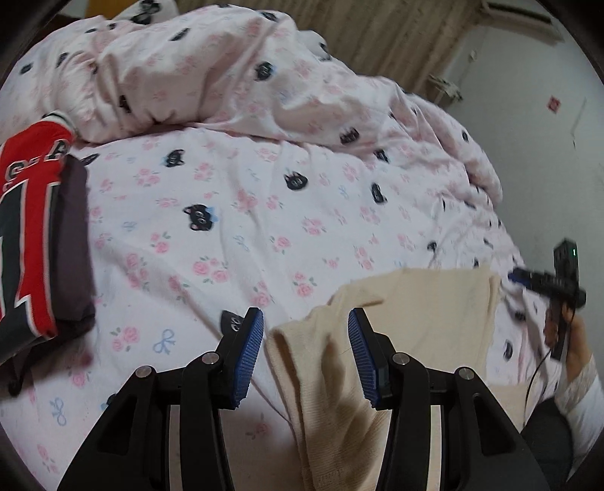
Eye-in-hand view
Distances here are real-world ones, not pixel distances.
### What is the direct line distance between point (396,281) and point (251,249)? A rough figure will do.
147 mm

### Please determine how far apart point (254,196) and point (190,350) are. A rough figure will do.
164 mm

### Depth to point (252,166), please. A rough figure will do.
259 mm

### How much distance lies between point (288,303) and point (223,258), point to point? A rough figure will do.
66 mm

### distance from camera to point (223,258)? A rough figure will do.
184 mm

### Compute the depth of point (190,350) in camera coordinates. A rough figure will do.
128 mm

